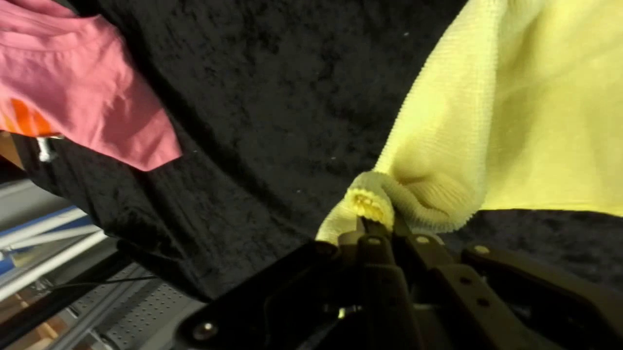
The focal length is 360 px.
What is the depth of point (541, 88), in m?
0.18
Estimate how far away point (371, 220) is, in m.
0.15
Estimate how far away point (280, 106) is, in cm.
28.4
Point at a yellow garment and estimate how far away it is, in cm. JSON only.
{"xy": [504, 141], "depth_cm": 19.2}
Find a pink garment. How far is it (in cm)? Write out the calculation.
Pixel: (68, 74)
Edge pixels: (67, 137), (110, 24)
Apparent size = √((110 − 67)² + (137 − 24)²) = 121 px
Physical size ≈ 11.6 cm
Depth = focal length × physical size ÷ apparent size = 360 × 11.6 ÷ 121 = 34.5 cm
